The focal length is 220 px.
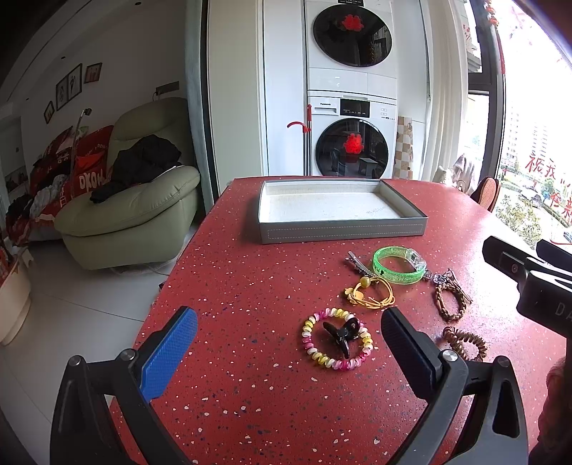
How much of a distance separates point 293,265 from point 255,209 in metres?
0.201

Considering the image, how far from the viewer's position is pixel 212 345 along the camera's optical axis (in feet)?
0.635

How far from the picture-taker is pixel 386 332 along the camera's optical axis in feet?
0.324

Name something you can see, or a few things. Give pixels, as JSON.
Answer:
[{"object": "whole pink-yellow coil tie", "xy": [308, 345]}]

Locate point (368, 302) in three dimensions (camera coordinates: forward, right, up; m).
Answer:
(0.232, 0.091, -0.065)

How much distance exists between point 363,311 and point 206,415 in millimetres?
187

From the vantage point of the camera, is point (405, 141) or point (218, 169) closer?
point (218, 169)

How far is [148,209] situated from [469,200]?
1.228m

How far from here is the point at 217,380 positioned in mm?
162

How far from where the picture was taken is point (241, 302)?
24.2 cm

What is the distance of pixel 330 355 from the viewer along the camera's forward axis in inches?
7.13

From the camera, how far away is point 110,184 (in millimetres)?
881

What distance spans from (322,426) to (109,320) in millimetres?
1177

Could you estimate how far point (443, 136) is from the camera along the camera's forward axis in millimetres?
985

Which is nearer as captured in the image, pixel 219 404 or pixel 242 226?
pixel 219 404

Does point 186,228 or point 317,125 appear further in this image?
point 317,125

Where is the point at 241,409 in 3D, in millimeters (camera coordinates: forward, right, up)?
(140, -38, -133)

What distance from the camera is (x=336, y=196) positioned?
19.22 inches
